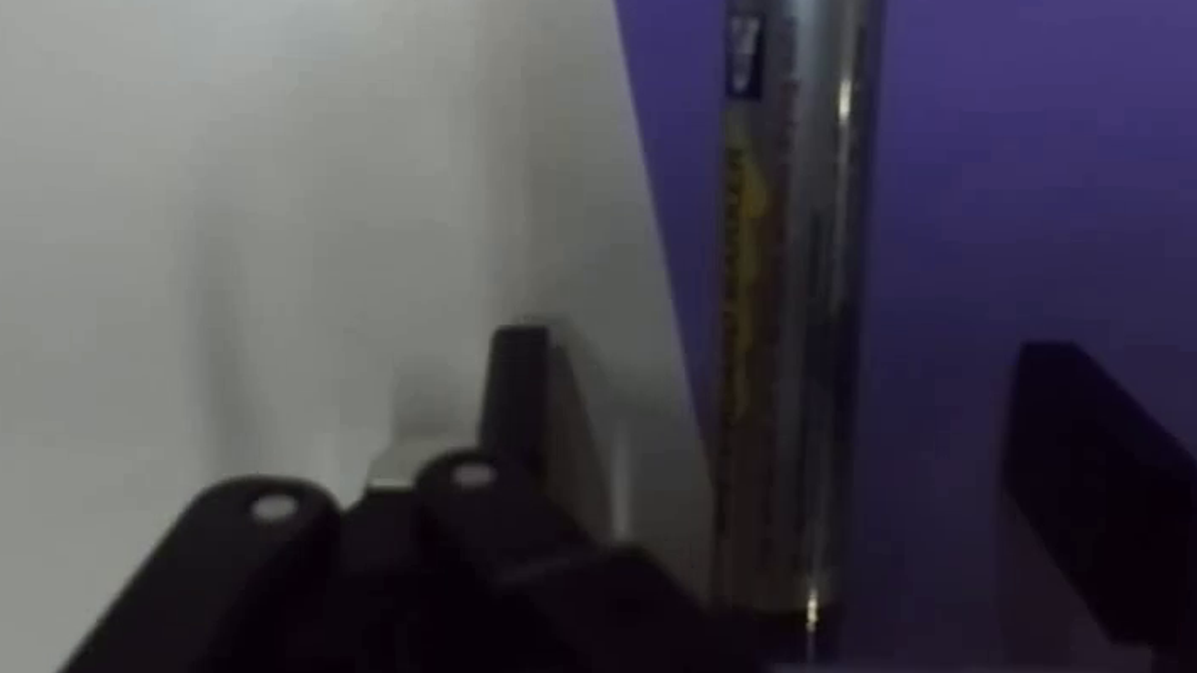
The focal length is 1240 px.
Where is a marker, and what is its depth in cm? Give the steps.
Pixel: (802, 291)
Edges: (721, 272), (860, 279)
Apparent span = sqrt((860 - 721)**2 + (279 - 272)**2) = 139 px
Real span ~ 1.7 cm
Distance from the camera = focal length * real span / apparent span = 1240 * 1.7 / 139 = 15.2 cm
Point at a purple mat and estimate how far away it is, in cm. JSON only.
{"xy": [1165, 21], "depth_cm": 16.3}
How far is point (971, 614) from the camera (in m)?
0.179
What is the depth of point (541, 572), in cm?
10.0
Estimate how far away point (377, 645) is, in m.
0.116
